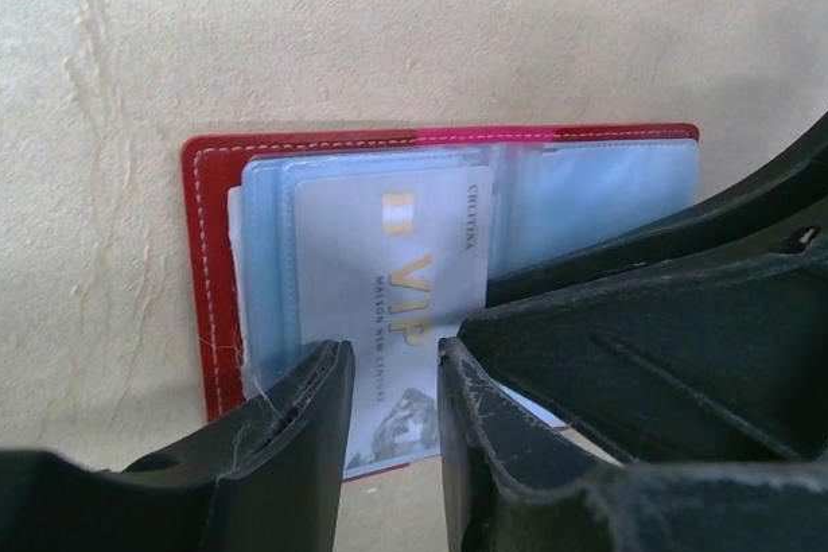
Give me the range from the camera to the pale credit card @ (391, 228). (in inches) Roughly is fine.
6
